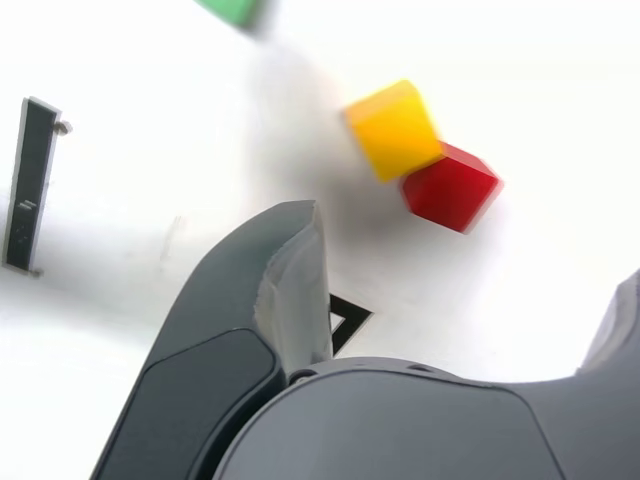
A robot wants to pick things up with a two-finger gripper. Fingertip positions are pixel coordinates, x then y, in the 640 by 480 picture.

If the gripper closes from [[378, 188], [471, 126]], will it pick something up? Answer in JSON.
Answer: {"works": true}

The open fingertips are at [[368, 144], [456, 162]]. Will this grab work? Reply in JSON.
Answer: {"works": false, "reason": "too_narrow"}

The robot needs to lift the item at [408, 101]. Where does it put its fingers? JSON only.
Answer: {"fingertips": [[379, 184], [450, 119]]}

